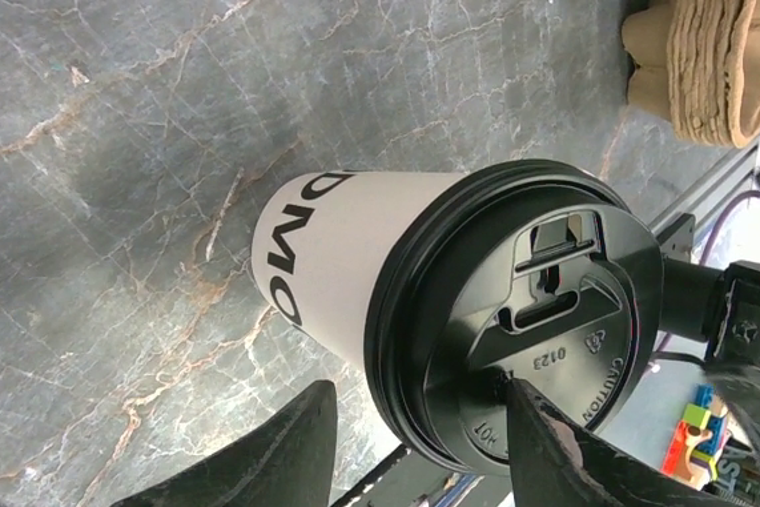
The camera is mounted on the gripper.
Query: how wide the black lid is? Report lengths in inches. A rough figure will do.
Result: ~3 inches
